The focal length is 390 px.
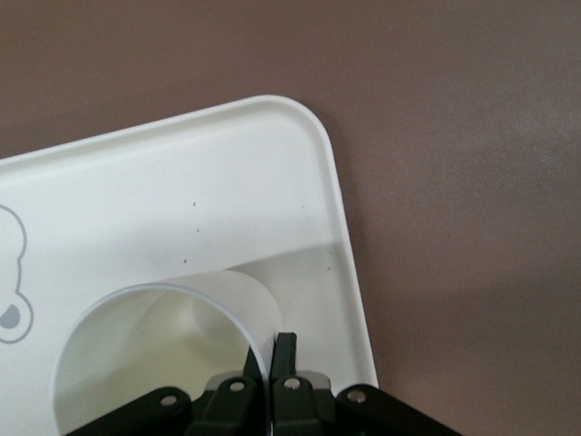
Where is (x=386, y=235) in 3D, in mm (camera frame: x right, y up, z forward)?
(49, -9, 200)

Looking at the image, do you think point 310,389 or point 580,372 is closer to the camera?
point 310,389

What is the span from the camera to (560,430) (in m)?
0.189

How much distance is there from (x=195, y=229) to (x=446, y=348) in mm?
145

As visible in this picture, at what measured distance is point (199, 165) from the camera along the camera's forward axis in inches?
8.27

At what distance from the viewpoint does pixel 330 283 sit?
7.92 inches

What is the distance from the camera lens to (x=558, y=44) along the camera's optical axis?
0.605 feet

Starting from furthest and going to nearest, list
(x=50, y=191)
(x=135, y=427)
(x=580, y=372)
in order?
(x=50, y=191)
(x=580, y=372)
(x=135, y=427)

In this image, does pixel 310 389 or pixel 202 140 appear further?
pixel 202 140

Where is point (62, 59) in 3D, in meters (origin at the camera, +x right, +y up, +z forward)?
(-0.131, 0.091, 0.223)

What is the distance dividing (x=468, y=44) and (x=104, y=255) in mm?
224

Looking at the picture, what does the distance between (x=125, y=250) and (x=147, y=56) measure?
0.108 m

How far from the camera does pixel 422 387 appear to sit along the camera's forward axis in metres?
0.199

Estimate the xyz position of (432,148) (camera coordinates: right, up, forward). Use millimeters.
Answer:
(72, 35, 195)

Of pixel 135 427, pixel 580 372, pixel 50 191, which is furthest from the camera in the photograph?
pixel 50 191

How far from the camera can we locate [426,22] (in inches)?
7.61

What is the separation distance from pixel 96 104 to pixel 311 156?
0.418 ft

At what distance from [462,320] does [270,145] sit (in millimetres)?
133

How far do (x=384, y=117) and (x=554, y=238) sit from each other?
0.338 ft

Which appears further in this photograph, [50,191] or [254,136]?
[50,191]

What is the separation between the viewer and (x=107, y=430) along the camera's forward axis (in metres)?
0.099

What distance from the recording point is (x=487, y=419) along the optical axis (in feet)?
0.638

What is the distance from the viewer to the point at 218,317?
20.9 centimetres
